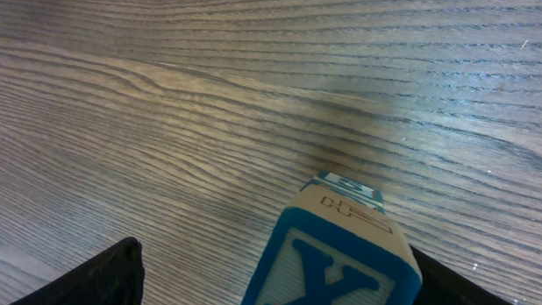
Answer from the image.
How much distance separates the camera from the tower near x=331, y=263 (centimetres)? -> About 5.7 cm from the camera.
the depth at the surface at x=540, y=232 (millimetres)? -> Somewhere near 120 mm.
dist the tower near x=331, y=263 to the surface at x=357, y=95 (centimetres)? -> I'd say 10.2 cm.
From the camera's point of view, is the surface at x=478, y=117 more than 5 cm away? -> Yes.
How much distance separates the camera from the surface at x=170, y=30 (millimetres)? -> 173 mm.
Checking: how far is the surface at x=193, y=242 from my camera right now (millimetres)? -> Estimated at 173 mm.
